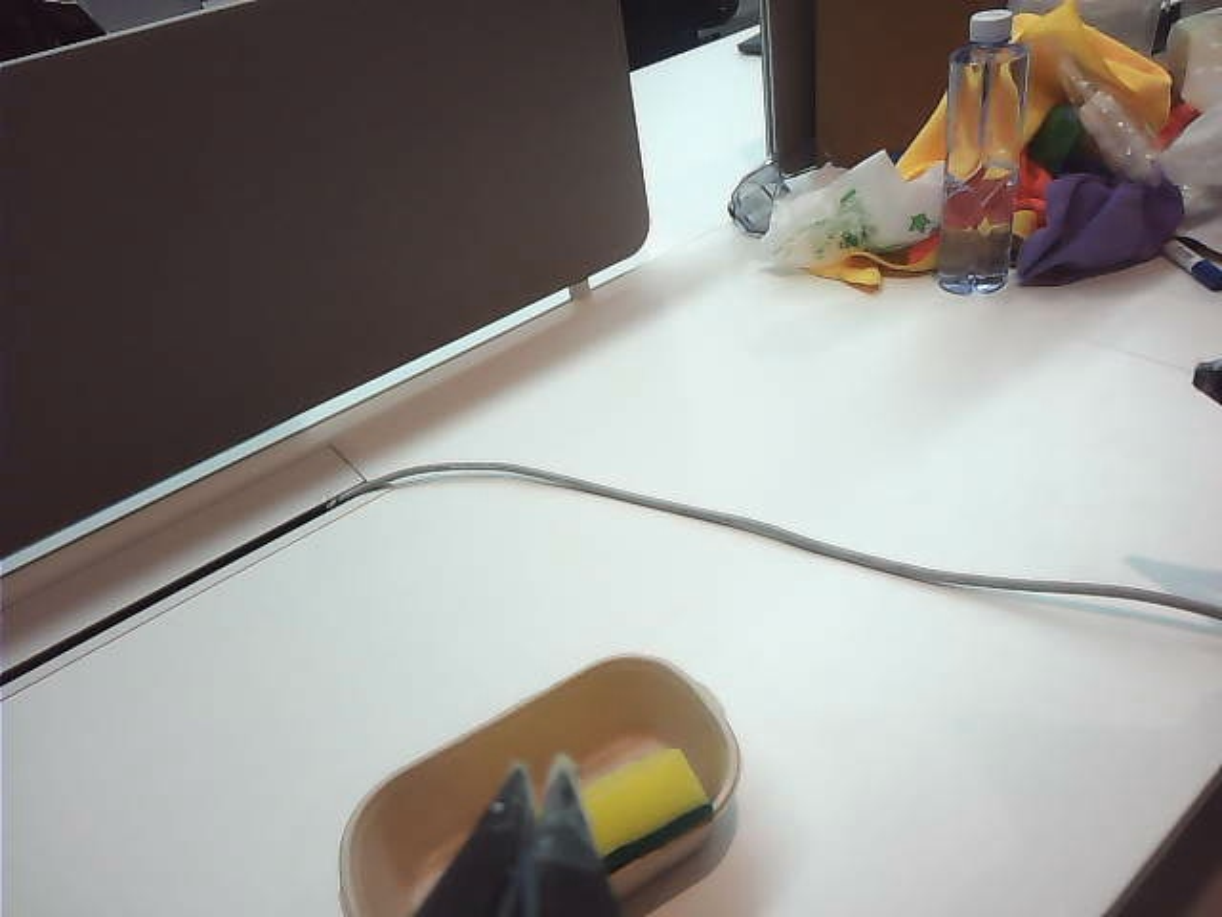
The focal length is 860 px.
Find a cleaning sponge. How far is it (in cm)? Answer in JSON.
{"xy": [642, 799], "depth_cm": 38.3}
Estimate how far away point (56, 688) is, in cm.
58.7
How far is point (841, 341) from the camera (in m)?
0.789
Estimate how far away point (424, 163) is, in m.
0.755
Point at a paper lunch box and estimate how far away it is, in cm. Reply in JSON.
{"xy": [411, 826], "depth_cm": 43.2}
